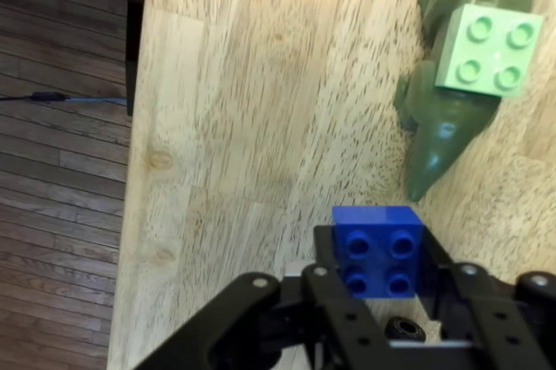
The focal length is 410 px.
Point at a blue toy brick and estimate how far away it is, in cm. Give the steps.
Pixel: (376, 261)
Edges: (378, 206), (378, 298)
Apparent span = 298 - 206 = 92 px
Physical span ≈ 3.7 cm
Distance = focal length × physical span / apparent span = 410 × 3.7 / 92 = 16.5 cm
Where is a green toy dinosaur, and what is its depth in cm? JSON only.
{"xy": [443, 139], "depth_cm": 20.8}
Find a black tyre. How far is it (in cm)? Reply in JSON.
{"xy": [405, 328], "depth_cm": 29.2}
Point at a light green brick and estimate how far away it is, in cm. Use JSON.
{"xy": [490, 50], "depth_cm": 16.6}
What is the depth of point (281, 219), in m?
0.27
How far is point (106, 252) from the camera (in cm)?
134.8
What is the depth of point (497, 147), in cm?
25.2
